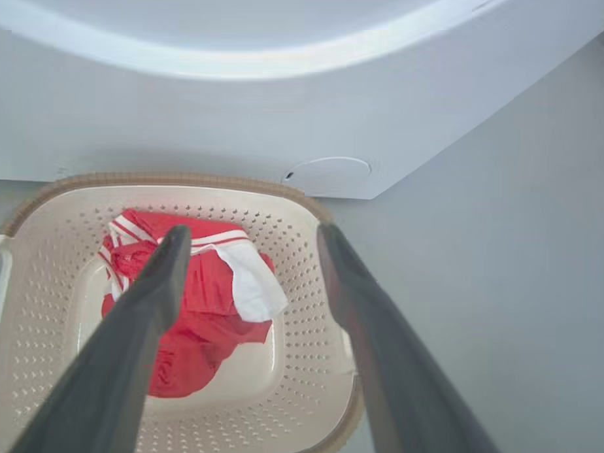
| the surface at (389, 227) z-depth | 55.9 centimetres |
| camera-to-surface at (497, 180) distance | 69.3 centimetres |
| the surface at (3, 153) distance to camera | 29.5 centimetres |
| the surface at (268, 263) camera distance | 39.6 centimetres |
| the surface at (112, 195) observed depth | 28.8 centimetres |
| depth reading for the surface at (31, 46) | 19.1 centimetres |
